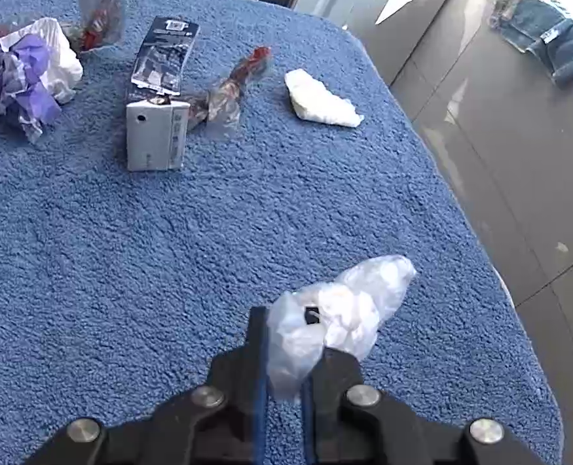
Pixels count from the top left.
Is it the case that the point at column 358, row 121 lies farther from the camera than the point at column 328, row 174? (yes/no)
yes
How much is the distance from the point at column 496, row 369 to the point at column 14, row 278?
32.5 cm
Which is nearer in depth, the point at column 14, row 278 or the point at column 496, row 369?
the point at column 14, row 278
